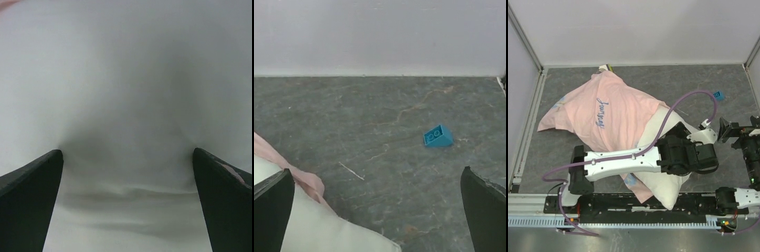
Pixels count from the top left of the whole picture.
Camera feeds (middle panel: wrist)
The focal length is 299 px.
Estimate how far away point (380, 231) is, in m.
0.527
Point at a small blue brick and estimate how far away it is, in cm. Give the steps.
Pixel: (437, 135)
Edge pixels: (424, 136), (451, 135)
Apparent size = √((451 - 424)² + (136 - 135)²) = 27 px
True size ≈ 5.9 cm
Depth = focal length · true size / apparent size = 299 · 5.9 / 27 = 65.3 cm
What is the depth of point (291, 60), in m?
0.813
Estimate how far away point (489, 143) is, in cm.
65.3
